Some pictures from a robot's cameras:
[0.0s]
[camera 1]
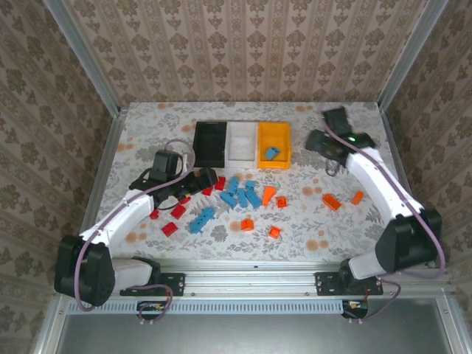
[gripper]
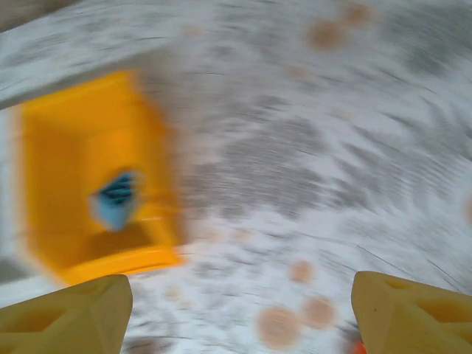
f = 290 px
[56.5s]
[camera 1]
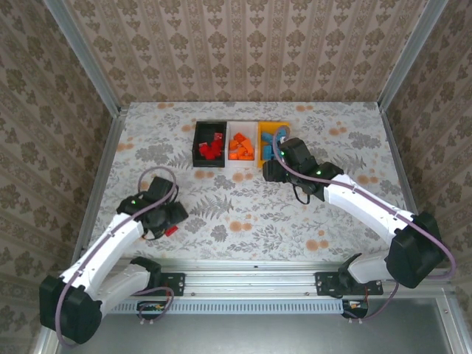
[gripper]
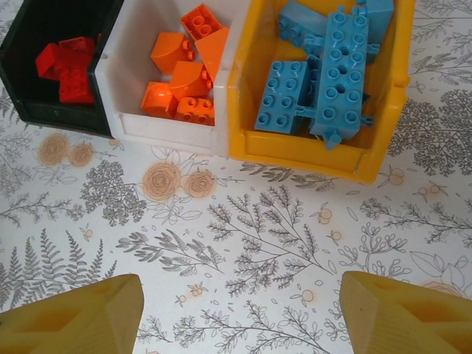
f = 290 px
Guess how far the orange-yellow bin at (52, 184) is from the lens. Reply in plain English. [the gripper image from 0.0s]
Maybe 0.278 m.

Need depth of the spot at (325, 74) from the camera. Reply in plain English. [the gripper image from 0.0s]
Approximately 0.305 m.

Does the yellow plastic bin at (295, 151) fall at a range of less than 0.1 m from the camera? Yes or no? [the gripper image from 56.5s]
No

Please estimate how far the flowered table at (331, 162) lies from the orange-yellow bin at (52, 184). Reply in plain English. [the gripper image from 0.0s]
They're about 0.275 m apart.

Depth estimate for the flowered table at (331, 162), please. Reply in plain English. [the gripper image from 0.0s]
The camera is 0.286 m from the flowered table at (331, 162).

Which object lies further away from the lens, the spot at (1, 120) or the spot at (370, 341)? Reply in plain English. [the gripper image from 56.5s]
the spot at (1, 120)

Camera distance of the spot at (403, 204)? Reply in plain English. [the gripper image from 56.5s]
The depth is 0.239 m.

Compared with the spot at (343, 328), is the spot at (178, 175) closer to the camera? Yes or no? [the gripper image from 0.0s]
No

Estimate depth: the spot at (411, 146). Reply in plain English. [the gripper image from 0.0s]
0.276 m.

